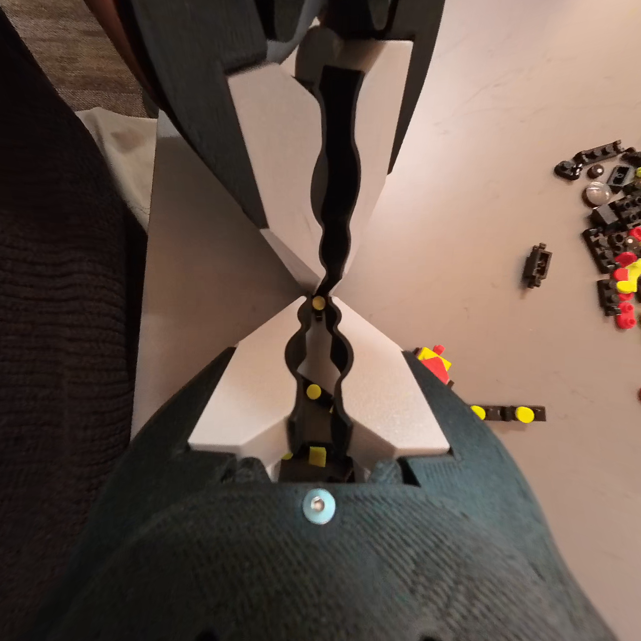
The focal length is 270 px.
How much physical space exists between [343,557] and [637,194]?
25.2cm

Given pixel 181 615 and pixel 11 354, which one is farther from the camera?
pixel 11 354

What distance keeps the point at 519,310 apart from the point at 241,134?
0.566 feet

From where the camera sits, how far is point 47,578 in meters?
0.128

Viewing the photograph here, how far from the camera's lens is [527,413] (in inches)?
5.66

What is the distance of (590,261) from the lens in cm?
16.5

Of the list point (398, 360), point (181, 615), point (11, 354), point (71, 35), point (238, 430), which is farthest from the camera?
point (71, 35)

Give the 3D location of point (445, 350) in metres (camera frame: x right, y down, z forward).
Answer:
(0.074, 0.018, 0.158)

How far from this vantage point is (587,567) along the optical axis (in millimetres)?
149

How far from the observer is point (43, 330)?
125mm

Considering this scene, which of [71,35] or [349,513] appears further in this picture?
[71,35]

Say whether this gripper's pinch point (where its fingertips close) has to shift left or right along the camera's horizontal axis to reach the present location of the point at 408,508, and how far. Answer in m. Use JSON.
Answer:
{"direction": "right", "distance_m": 0.016}

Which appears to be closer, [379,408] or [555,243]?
[379,408]

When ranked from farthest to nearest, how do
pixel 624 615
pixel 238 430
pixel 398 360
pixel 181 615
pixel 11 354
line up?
pixel 624 615
pixel 11 354
pixel 398 360
pixel 238 430
pixel 181 615

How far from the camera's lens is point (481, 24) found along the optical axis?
0.577ft

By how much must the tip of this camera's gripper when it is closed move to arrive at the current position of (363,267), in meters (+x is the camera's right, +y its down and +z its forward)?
(0.026, -0.017, 0.008)

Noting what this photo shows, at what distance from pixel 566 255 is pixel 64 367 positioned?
28.3 cm

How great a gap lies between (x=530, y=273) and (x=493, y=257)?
0.071 ft

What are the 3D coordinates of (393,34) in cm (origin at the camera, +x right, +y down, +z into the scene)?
(2.1, -8.3, 7.8)

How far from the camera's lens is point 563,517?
0.151 meters

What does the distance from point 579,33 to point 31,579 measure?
0.437 m

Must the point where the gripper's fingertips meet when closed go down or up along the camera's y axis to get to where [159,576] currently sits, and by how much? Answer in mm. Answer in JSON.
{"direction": "down", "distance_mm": 54}

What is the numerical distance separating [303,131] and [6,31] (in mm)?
184

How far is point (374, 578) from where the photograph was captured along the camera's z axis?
0.042 m

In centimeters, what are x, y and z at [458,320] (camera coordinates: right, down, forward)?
(8.2, 0.0, 16.0)

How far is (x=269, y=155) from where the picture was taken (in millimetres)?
76

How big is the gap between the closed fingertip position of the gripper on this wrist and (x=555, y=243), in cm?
14.8
